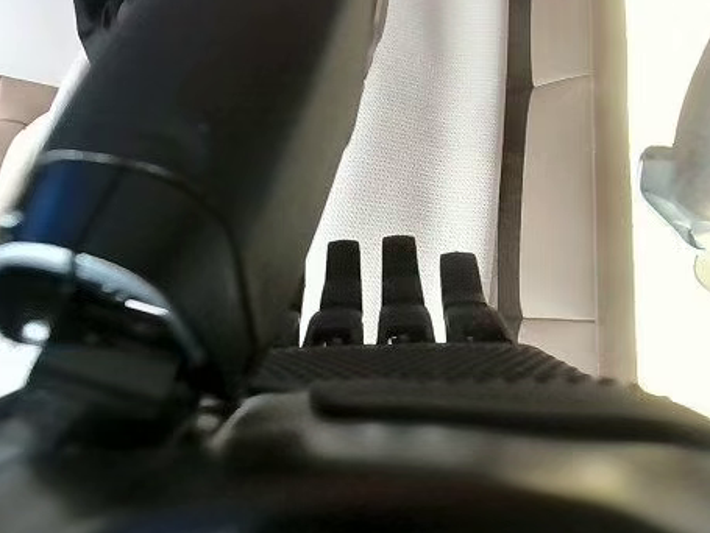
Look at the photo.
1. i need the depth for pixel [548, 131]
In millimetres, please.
I'd estimate 429 mm.
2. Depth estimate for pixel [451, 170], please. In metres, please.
Looks like 0.409 m.
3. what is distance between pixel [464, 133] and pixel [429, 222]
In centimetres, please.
The distance is about 8.7 cm.
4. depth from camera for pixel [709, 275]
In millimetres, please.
It's roughly 537 mm from the lens.
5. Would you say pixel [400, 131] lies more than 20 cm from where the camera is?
yes
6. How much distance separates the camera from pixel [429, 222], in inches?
Its depth is about 15.8 in.
